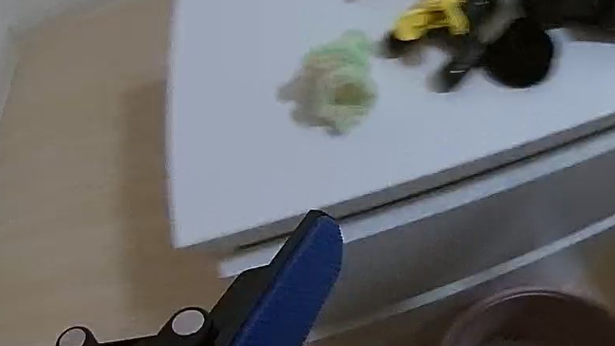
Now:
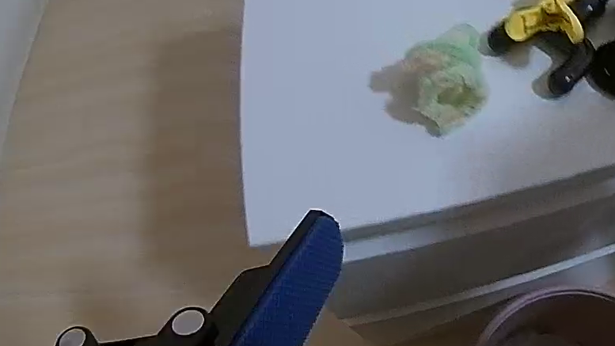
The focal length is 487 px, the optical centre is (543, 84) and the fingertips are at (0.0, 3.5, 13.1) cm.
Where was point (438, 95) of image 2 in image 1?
[331, 97]
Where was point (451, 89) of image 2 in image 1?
[340, 90]
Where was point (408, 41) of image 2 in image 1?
[305, 51]
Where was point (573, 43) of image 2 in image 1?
[457, 37]
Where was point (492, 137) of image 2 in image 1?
[385, 132]
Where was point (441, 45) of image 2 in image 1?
[331, 50]
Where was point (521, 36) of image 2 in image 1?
[411, 36]
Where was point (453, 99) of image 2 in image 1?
[347, 99]
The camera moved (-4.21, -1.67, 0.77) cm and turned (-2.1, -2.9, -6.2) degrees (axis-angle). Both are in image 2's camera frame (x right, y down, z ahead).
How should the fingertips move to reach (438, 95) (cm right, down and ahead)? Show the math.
Match in image 1: (331, 97)
Lens distortion: too large to triangulate
Depth ≈ 20.5 cm
Right of the camera = (x - centre x) · depth / focal length = (438 - 543) · 20.5 / 487 = -4.4 cm
Down from the camera = (y - centre y) · depth / focal length = (95 - 84) · 20.5 / 487 = 0.5 cm
From the fingertips = (right, down, depth) - fingertips = (-4.4, 0.5, 20.5) - (0.0, 3.5, 13.1) = (-4.4, -3.0, 7.4) cm
Is that point where the fingertips would close? no
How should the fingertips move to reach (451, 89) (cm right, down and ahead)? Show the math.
Match in image 1: (340, 90)
Lens distortion: too large to triangulate
Depth ≈ 20.6 cm
Right of the camera = (x - centre x) · depth / focal length = (451 - 543) · 20.6 / 487 = -3.9 cm
Down from the camera = (y - centre y) · depth / focal length = (89 - 84) · 20.6 / 487 = 0.2 cm
From the fingertips = (right, down, depth) - fingertips = (-3.9, 0.2, 20.6) - (0.0, 3.5, 13.1) = (-3.9, -3.3, 7.5) cm
Is that point where the fingertips would close? no
